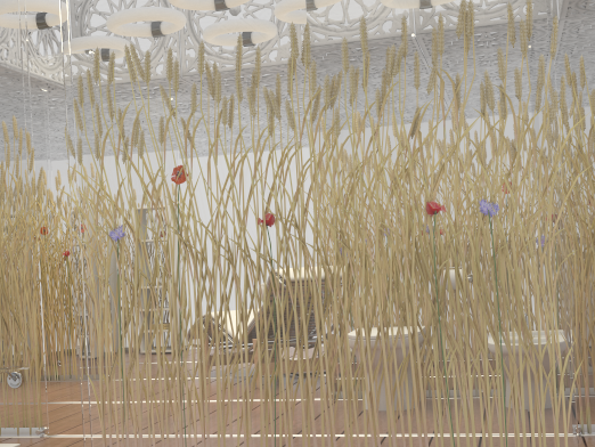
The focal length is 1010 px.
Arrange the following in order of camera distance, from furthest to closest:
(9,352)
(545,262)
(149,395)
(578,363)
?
1. (9,352)
2. (578,363)
3. (149,395)
4. (545,262)

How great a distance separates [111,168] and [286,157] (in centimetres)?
69

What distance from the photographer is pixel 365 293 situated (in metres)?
3.62

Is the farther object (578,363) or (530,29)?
(578,363)

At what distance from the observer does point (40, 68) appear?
7966 millimetres

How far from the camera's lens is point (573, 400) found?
11.4ft

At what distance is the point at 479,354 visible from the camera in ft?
11.6

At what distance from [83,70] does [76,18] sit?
8.0 inches

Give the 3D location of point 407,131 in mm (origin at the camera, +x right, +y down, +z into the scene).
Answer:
(381, -320, 3609)

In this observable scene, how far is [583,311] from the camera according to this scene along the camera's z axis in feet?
15.4

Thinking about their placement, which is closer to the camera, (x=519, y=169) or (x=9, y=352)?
(x=519, y=169)

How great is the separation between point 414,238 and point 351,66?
0.65 meters

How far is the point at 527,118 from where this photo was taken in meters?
3.53

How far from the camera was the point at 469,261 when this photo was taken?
140 inches

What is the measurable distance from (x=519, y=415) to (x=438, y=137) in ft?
3.24

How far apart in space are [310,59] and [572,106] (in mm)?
1568

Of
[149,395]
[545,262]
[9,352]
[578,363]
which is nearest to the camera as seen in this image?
[545,262]

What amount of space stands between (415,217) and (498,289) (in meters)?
0.37

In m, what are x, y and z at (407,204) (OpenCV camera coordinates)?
(0.38, -0.06, 3.60)

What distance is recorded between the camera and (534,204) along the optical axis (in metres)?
3.52

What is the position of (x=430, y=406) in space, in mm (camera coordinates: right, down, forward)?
(459, 638, 3571)

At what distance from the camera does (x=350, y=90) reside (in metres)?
3.65

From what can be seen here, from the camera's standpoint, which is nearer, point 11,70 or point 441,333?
point 441,333
